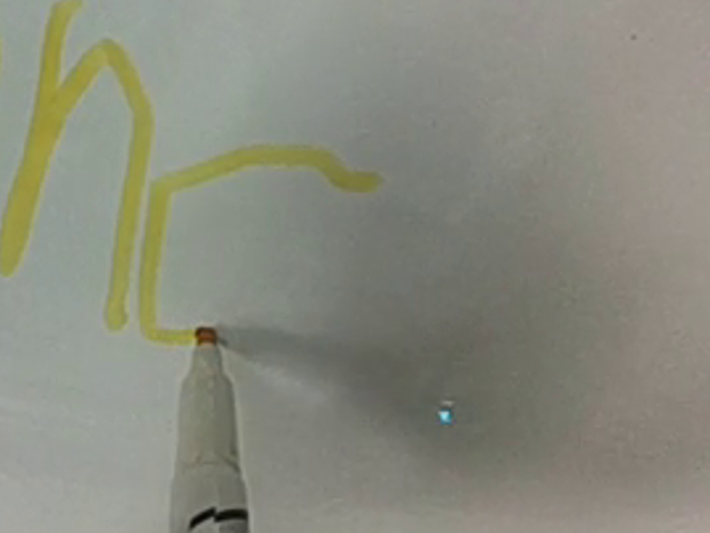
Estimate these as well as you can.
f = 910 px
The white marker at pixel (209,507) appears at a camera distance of 105 millimeters.
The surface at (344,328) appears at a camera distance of 139 millimeters.
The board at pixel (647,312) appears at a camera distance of 134 millimeters.
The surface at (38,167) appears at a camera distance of 126 millimeters.
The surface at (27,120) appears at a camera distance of 121 millimeters.
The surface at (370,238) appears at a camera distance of 130 millimeters.
